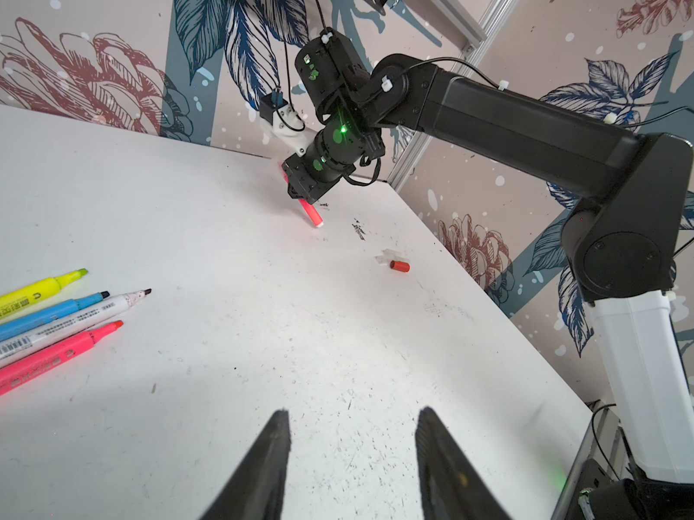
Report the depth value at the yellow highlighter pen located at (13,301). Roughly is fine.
0.24 metres, roughly.
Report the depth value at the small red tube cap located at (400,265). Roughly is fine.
0.57 metres, roughly.
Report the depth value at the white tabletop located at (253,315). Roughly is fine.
0.35 metres, roughly.
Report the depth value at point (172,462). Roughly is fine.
0.23 metres, roughly.
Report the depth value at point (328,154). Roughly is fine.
0.37 metres, roughly.
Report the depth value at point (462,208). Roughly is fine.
0.80 metres, roughly.
